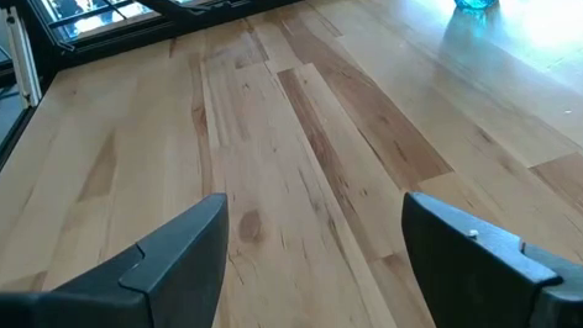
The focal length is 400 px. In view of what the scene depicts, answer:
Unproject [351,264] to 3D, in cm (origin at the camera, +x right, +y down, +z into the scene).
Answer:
(3.7, 6.2, 25.2)

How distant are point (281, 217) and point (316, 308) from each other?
7.7 centimetres

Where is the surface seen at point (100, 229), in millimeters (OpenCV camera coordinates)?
(-153, 53, 320)

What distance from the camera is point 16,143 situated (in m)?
0.46

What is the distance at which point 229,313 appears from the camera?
0.24 metres

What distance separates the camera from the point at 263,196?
313 mm

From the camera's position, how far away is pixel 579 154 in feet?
0.93

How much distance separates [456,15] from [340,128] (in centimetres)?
25.8

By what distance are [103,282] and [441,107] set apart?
13.47 inches

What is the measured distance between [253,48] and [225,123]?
17.4cm

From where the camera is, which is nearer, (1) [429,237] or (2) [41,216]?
(1) [429,237]

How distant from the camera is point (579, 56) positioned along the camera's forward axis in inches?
14.72

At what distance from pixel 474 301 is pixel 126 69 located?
58.7 cm

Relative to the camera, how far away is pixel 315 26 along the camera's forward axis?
1.807 feet

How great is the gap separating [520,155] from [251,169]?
20.7 centimetres

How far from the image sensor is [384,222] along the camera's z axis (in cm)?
27.1

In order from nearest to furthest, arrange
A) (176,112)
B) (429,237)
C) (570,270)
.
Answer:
(570,270)
(429,237)
(176,112)

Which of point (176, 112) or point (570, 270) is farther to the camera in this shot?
point (176, 112)

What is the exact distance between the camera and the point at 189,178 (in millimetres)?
347

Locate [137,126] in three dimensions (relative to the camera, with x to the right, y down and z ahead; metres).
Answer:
(-0.169, -0.042, 0.436)

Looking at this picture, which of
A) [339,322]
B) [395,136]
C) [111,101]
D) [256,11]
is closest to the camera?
[339,322]

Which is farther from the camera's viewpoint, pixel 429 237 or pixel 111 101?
pixel 111 101

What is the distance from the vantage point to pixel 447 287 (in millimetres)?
85
